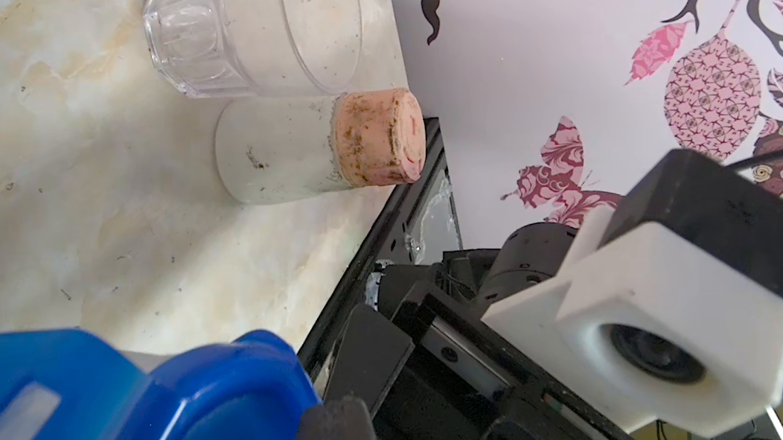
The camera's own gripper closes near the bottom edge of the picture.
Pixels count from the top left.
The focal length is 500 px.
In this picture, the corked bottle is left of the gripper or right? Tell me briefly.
left
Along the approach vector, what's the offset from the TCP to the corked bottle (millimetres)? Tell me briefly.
That'd be 181 mm.
